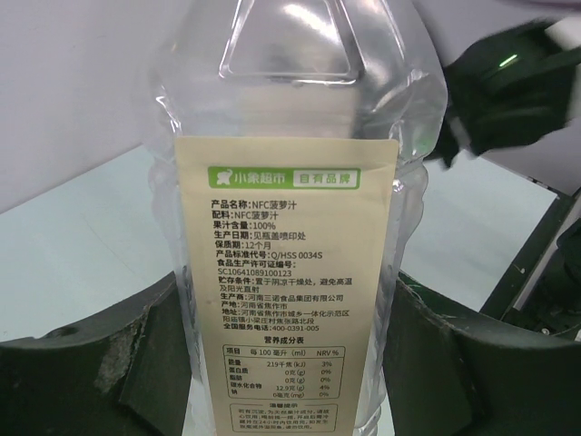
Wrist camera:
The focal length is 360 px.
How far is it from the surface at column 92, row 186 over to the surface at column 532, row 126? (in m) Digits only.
0.702

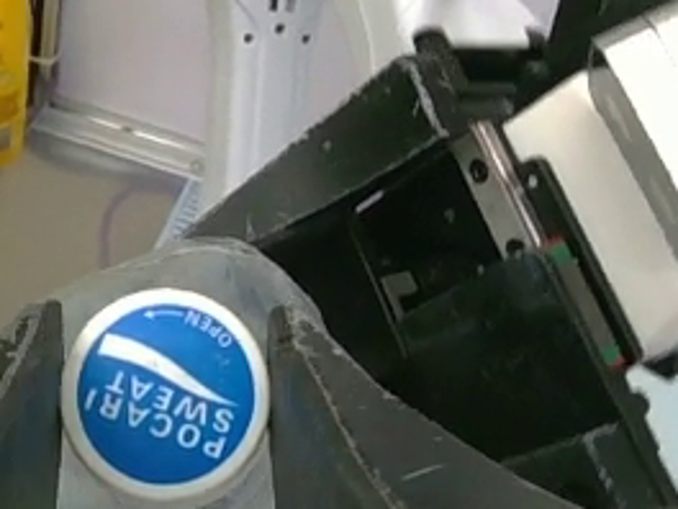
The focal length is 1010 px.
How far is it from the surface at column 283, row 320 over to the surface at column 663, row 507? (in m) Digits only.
0.115

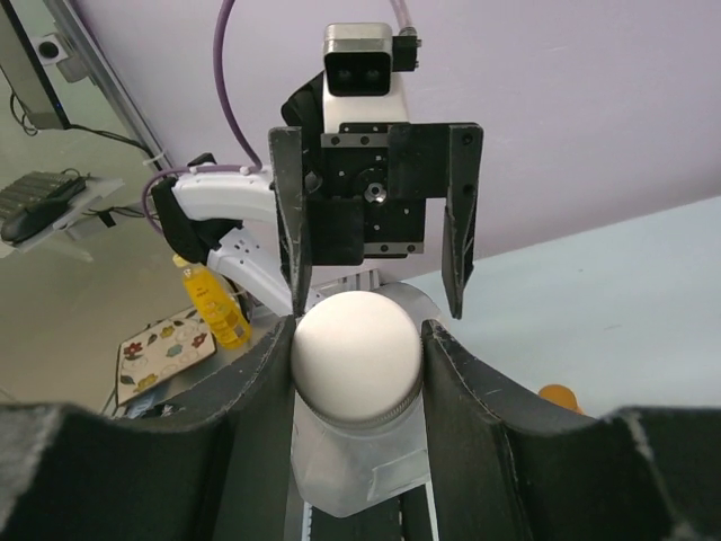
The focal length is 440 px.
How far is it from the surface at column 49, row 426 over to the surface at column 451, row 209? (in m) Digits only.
0.267

